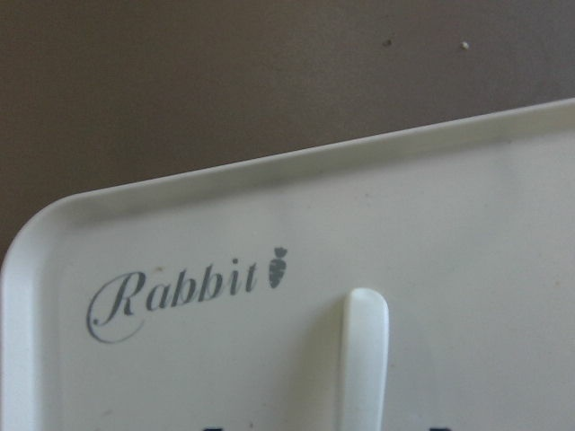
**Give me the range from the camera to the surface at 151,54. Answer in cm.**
approximately 21.2 cm

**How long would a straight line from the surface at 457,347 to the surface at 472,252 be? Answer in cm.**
approximately 3.9 cm

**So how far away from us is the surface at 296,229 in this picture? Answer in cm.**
approximately 18.0 cm

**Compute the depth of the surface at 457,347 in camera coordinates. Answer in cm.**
approximately 16.3 cm

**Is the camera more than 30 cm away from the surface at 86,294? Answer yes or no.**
no

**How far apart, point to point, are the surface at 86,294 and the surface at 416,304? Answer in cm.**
approximately 13.8 cm

